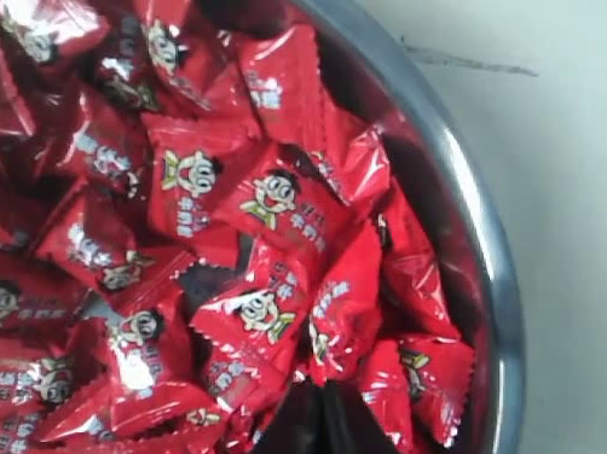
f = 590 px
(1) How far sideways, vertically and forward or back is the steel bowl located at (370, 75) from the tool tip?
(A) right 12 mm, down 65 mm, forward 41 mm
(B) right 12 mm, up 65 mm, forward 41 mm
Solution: (B)
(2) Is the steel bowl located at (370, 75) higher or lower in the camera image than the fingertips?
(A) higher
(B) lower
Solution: (A)
